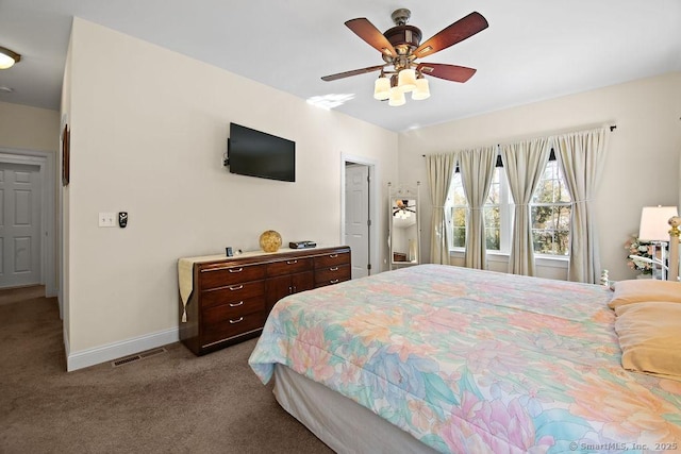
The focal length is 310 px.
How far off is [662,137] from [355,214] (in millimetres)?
3826

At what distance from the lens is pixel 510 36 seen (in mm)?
2576

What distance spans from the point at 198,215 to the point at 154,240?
1.51 ft

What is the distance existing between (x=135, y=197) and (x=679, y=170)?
5248 millimetres

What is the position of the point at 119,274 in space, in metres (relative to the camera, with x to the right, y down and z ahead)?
(-1.90, 0.41, 2.63)

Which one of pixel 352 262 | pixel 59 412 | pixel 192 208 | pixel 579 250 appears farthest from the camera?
pixel 352 262

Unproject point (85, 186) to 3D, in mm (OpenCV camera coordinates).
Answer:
(-2055, -326, 2463)

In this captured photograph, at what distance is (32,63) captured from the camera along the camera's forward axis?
3049 mm

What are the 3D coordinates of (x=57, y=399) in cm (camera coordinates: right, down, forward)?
(-186, 113, 201)

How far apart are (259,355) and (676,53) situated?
174 inches

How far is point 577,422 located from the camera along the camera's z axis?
81 cm

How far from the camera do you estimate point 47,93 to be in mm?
3729

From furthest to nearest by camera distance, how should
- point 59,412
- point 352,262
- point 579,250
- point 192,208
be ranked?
point 352,262 > point 579,250 > point 192,208 > point 59,412

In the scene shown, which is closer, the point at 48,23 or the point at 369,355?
the point at 369,355

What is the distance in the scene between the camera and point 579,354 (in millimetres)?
1153

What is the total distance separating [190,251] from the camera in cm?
305

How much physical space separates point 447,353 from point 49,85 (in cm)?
492

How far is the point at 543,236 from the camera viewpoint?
4023 millimetres

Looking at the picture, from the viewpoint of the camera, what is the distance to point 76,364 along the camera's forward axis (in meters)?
2.39

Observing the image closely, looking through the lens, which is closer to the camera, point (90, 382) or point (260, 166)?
point (90, 382)

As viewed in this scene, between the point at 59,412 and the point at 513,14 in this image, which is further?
the point at 513,14

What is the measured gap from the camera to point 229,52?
115 inches

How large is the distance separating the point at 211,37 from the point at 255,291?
2.33 m
